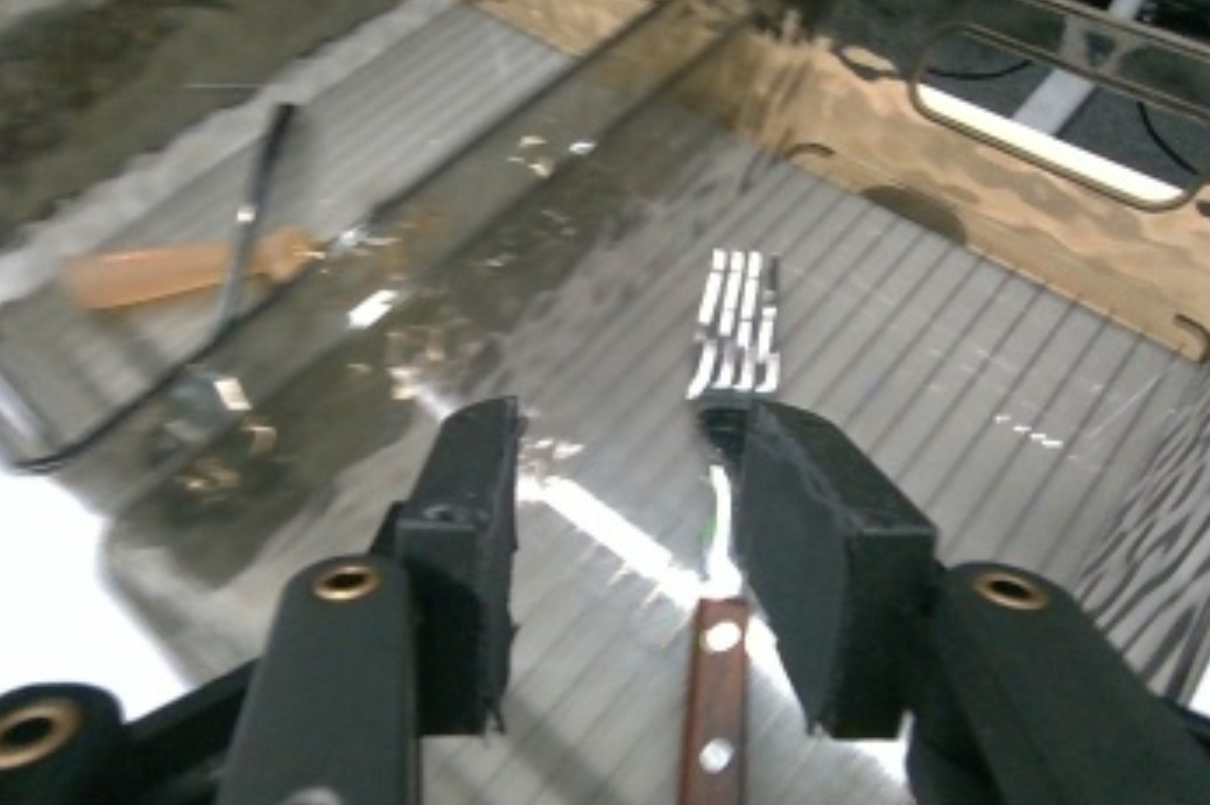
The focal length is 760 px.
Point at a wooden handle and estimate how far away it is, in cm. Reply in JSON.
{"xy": [711, 775], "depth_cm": 16.8}
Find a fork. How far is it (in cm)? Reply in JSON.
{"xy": [739, 362], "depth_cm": 23.4}
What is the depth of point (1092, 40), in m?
0.200
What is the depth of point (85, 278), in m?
0.254
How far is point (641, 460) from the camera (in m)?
0.220
